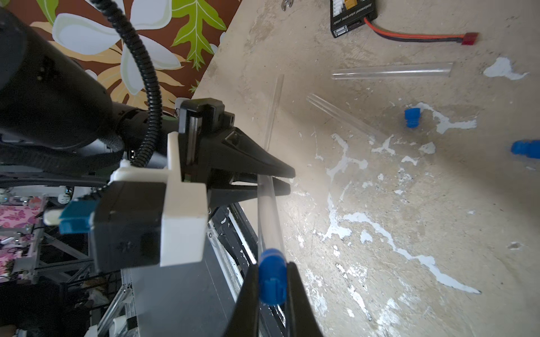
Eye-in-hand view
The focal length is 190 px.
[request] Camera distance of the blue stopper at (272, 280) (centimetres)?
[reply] 8.1 centimetres
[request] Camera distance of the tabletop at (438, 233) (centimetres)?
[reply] 21.1 centimetres
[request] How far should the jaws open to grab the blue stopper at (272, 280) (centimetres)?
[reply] 1.2 centimetres
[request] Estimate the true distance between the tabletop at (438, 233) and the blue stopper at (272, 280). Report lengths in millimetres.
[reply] 231 millimetres
